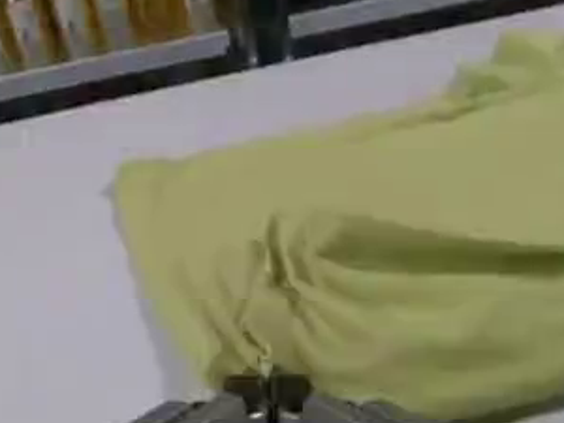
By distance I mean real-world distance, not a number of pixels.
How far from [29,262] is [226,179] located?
13.3cm

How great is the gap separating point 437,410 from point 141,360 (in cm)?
12.4

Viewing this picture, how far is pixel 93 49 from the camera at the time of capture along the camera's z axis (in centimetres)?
106.8

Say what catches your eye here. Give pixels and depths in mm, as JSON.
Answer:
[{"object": "shirt", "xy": [510, 198], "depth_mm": 357}]

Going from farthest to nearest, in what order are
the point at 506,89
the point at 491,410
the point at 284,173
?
the point at 506,89, the point at 284,173, the point at 491,410

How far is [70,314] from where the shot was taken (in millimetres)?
300

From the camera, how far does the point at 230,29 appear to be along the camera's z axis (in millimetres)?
1085

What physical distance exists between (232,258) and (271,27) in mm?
791

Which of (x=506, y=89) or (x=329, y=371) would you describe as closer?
(x=329, y=371)

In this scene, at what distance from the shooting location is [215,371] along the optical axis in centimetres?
25.1

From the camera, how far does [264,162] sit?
42.2 centimetres

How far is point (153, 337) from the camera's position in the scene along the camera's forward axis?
280 mm

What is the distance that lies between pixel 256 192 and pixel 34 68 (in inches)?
32.23

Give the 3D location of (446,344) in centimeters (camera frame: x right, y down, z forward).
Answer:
(6.5, 5.3, 25.1)

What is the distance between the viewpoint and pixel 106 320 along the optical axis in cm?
29.3

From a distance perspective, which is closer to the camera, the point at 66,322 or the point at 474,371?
the point at 474,371

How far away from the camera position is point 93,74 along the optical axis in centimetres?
106.0

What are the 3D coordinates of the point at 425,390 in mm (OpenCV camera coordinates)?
(54, 68, 240)
